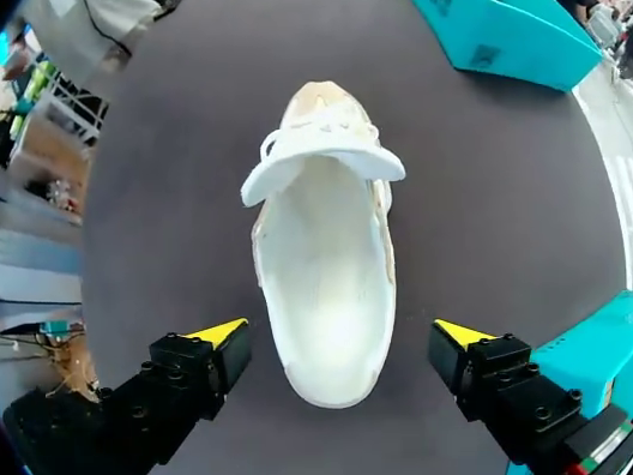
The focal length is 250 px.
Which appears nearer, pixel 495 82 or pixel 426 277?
pixel 426 277

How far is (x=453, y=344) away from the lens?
0.269 ft

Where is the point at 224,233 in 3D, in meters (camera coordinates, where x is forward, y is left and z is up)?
(0.266, 0.101, 0.004)

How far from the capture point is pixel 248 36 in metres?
0.318

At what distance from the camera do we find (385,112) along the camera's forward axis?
269 millimetres

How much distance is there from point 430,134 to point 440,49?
0.602 ft

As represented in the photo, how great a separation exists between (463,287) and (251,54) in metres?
0.433

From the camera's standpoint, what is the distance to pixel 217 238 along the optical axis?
266mm

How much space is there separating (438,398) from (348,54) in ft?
1.497

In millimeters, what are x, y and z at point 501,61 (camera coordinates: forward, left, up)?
(229, -268, 264)

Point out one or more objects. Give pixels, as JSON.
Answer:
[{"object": "shoe", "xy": [324, 262]}]

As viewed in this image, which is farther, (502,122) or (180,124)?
(180,124)

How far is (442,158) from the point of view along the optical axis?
0.830 feet

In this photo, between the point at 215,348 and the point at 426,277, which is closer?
the point at 215,348

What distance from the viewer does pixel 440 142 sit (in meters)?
0.256

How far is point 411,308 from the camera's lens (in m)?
0.234

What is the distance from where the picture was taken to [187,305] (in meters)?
0.258

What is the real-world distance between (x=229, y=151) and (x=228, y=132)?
0.096 ft
